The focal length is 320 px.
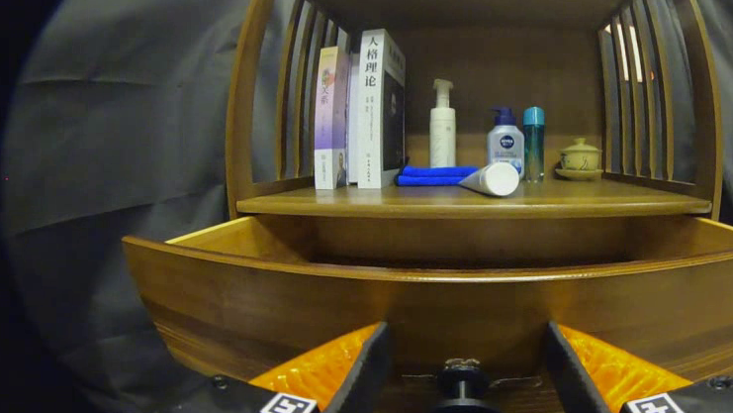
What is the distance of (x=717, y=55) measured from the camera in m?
0.452

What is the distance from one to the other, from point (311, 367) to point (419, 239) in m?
0.332

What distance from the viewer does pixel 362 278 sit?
0.144 m

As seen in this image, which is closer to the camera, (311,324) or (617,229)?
(311,324)

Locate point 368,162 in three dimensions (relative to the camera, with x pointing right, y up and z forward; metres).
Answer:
(0.001, 0.070, 0.460)

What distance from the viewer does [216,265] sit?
0.566 ft

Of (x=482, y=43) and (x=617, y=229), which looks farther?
(x=482, y=43)

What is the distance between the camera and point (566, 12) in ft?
1.362

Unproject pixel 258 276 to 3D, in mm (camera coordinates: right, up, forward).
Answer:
(-59, -41, 163)

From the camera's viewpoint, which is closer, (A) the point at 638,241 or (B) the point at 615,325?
(B) the point at 615,325

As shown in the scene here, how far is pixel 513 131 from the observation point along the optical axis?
0.469 m

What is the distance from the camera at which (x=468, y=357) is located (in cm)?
13.6

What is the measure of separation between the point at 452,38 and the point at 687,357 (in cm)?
68.1

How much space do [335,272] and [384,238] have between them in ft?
0.970

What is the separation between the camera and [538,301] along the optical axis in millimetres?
122

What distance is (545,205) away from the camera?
267 millimetres

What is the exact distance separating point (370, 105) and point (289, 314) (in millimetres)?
366

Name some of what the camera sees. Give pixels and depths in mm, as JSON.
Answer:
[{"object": "white pump bottle", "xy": [442, 126], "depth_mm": 513}, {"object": "saucer", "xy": [578, 175], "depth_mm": 458}, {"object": "white tube", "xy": [492, 179], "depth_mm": 310}, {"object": "countertop stand books", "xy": [360, 114], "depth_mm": 453}, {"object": "folded blue cloth", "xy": [433, 172], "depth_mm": 476}]
